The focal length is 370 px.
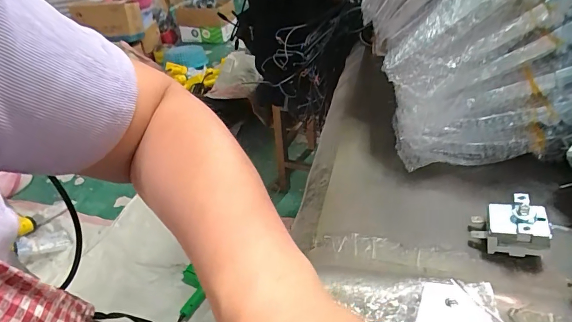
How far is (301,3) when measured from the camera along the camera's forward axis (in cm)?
72.3

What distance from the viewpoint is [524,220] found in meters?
0.240

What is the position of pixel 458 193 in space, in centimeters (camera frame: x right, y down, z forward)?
(14.3, 2.7, 30.4)

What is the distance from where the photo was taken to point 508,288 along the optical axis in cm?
23.4

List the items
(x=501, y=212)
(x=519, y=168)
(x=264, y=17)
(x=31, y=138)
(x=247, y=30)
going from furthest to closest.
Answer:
(x=247, y=30)
(x=264, y=17)
(x=519, y=168)
(x=501, y=212)
(x=31, y=138)

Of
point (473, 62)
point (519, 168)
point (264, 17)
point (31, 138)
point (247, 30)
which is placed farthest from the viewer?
point (247, 30)

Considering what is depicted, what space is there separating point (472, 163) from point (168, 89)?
0.264 m

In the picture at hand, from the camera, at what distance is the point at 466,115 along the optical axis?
31.5 cm

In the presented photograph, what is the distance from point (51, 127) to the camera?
0.199m

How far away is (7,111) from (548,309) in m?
0.317

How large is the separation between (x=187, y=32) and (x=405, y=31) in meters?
2.545

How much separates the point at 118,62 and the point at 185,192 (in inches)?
3.66

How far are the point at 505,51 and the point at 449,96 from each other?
0.051 meters

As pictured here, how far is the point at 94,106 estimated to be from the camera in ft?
0.694

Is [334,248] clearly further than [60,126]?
Yes

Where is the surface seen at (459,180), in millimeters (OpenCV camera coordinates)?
(149, 17, 316)

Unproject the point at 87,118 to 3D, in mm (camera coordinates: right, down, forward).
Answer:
(-114, -24, 210)

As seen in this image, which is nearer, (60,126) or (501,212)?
(60,126)

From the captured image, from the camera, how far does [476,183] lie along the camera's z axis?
31.1 cm

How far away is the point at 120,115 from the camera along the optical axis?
0.737 ft

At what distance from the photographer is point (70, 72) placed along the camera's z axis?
0.199m

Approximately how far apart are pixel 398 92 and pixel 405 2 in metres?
0.094

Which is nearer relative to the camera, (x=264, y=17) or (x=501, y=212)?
(x=501, y=212)
